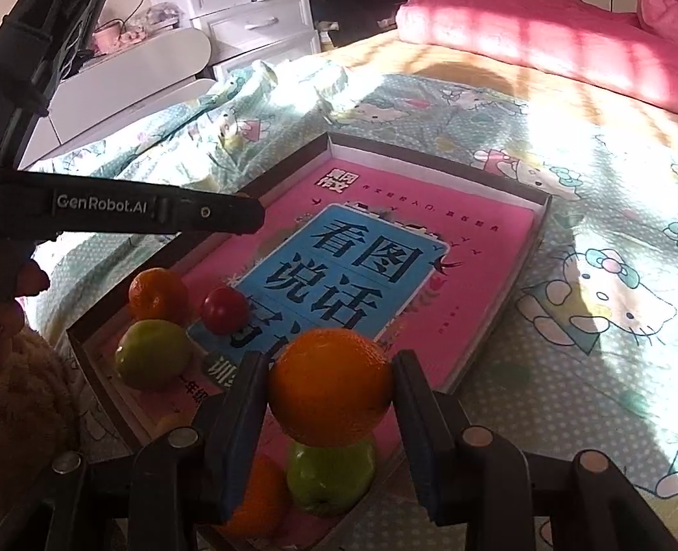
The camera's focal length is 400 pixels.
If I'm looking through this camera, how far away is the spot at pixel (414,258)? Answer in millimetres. About 277 mm from the camera.
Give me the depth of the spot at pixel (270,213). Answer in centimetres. Approximately 33.9 cm.
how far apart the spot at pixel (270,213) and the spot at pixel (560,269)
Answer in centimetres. Roughly 23.9 cm.
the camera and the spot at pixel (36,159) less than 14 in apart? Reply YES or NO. NO
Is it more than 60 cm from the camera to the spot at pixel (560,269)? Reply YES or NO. NO
